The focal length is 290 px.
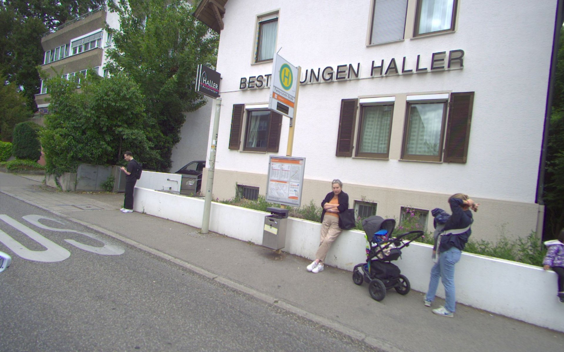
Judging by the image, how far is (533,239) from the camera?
206 inches

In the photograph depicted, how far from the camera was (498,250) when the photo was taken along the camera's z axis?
5374mm

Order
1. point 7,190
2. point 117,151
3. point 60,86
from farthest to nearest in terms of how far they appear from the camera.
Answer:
point 117,151
point 60,86
point 7,190

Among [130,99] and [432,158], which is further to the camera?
[130,99]

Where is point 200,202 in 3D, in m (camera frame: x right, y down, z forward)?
(-2.05, 0.43, 7.16)

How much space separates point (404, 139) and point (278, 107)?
4.07m

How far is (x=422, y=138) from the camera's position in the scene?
7.68 m

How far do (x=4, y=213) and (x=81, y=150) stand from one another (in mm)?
5238

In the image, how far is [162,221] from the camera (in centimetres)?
761

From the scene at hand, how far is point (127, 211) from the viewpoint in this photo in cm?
842

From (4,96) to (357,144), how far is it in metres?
27.3

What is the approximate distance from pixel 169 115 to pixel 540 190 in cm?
1551

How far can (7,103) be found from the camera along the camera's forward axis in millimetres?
22092

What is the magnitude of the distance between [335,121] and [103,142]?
9.52 m

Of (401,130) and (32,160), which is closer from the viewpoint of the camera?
(401,130)

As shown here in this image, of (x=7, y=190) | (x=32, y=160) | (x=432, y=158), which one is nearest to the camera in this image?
(x=432, y=158)

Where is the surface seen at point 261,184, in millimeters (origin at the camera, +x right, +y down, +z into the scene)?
(-755, 32, 9934)

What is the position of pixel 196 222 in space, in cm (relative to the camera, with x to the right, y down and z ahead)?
(-217, 92, 721)

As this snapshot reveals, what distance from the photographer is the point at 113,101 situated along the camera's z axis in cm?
1119

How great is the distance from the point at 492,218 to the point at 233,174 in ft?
25.5

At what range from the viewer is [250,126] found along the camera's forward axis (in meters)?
10.8

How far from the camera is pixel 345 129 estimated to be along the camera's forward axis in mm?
8375

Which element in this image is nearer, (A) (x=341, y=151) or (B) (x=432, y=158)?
(B) (x=432, y=158)
